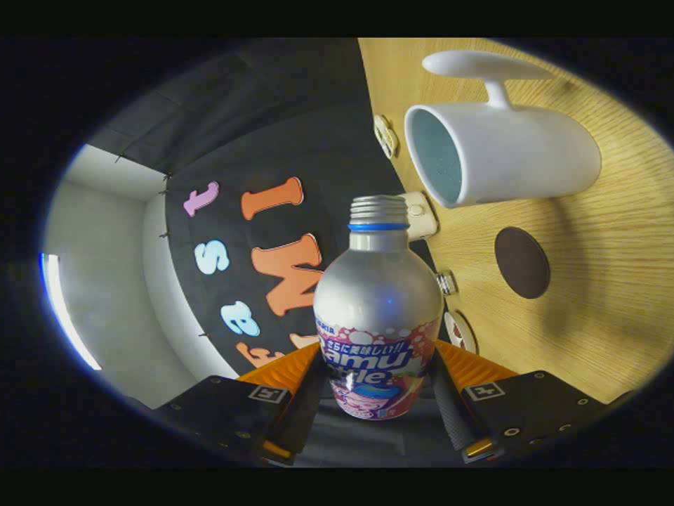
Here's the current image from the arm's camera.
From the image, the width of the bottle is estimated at 62 mm.
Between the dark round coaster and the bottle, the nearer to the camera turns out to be the bottle.
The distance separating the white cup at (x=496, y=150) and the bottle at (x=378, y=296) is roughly 92 mm.
